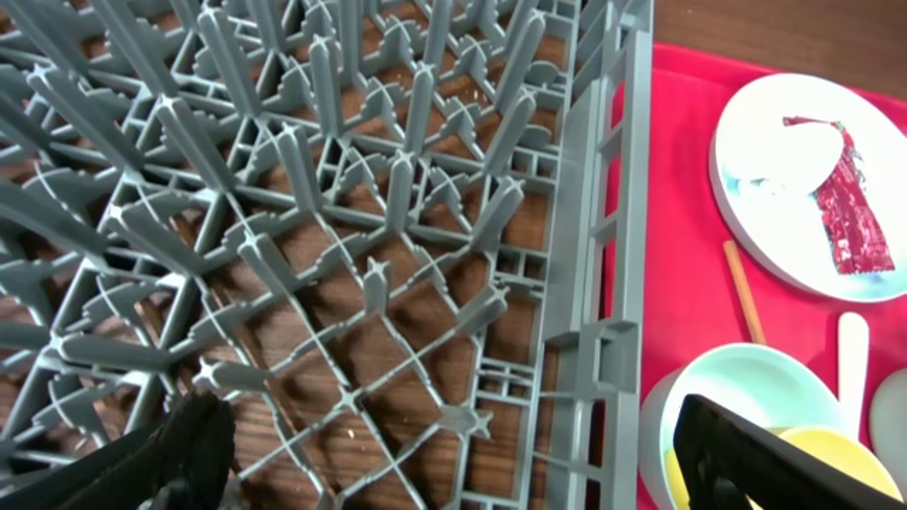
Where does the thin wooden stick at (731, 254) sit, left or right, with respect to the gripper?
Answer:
Right.
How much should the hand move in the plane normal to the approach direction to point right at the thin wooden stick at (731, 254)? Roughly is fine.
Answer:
Right 20 centimeters and down 7 centimeters.
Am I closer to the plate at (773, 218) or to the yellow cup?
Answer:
The yellow cup.
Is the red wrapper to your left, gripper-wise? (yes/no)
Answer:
No.
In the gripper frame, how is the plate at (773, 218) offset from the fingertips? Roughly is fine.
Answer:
Right 24 centimeters, down 5 centimeters and forward 24 centimeters.
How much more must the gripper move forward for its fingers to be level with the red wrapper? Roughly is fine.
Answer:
23 centimeters.
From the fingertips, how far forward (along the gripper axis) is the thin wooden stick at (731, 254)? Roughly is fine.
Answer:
22 centimeters.
